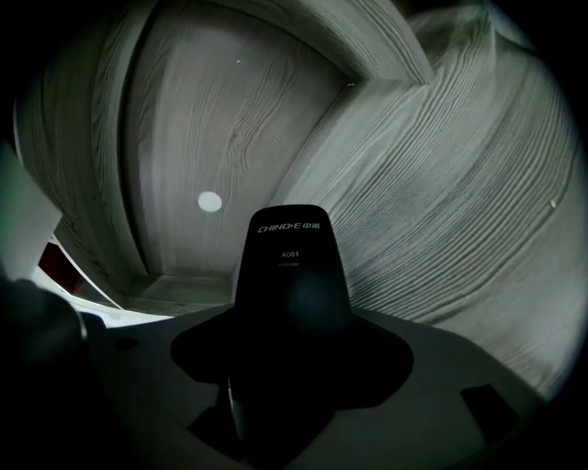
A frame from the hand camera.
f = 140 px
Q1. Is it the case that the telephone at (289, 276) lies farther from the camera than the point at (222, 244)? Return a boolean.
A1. false

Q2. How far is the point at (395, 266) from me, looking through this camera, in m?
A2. I'd say 0.080 meters.

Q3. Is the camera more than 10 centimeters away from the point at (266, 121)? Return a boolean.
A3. true

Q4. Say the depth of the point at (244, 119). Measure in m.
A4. Looks like 0.154 meters.

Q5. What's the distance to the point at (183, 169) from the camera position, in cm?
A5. Somewhere near 17.5 centimeters.

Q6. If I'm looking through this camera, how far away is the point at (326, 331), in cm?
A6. It's about 7.3 centimeters away.

